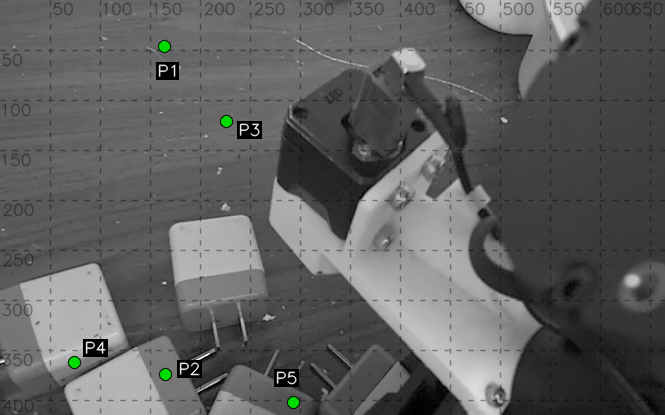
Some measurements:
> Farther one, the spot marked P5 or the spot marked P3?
The spot marked P3.
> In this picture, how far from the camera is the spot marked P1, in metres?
0.354 m.
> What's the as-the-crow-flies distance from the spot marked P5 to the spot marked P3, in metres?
0.174 m.
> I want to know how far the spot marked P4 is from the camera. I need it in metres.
0.216 m.
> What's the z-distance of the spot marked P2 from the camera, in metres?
0.214 m.
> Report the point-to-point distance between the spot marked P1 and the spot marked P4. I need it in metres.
0.206 m.
